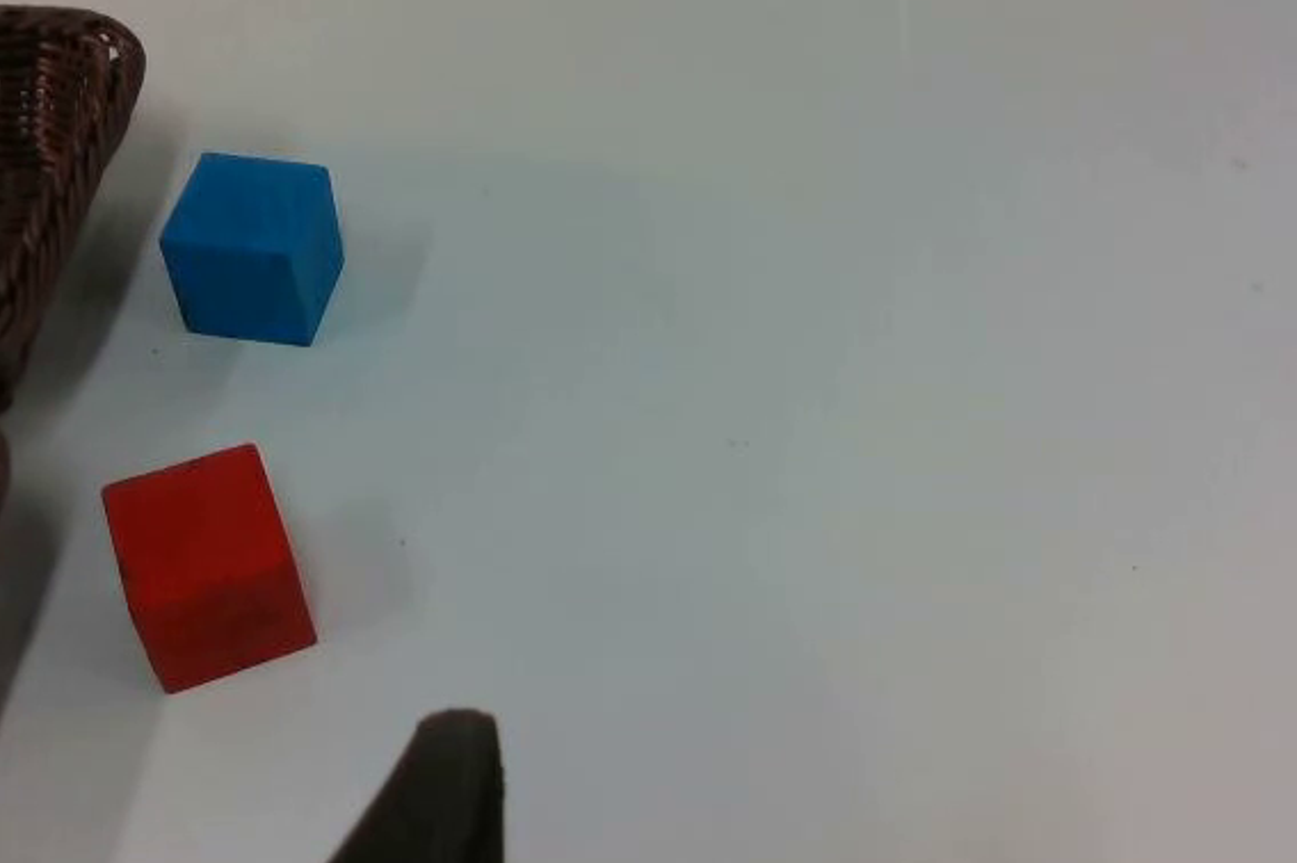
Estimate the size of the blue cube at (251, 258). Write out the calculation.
Real size ≈ 6.8 cm
Opposite edges: (242, 339), (263, 158)
Size in pixels = sqrt((263 - 242)^2 + (339 - 158)^2) = 182 px
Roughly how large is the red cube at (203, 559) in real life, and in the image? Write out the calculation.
Real size ≈ 6.6 cm
Opposite edges: (172, 466), (240, 669)
Size in pixels = sqrt((240 - 172)^2 + (669 - 466)^2) = 214 px
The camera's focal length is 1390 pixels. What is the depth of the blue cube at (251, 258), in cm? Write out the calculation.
Depth = focal length * real size / size in pixels = 1390 * 6.8 / 182 = 51.9 cm
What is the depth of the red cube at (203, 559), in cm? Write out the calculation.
Depth = focal length * real size / size in pixels = 1390 * 6.6 / 214 = 42.9 cm
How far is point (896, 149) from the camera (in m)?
0.592
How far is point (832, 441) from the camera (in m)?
0.488
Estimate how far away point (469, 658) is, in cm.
43.5
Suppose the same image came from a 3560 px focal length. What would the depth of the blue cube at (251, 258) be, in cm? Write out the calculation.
Depth = focal length * real size / size in pixels = 3560 * 6.8 / 182 = 133.0 cm
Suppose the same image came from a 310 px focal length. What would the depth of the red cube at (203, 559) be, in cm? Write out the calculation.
Depth = focal length * real size / size in pixels = 310 * 6.6 / 214 = 9.6 cm
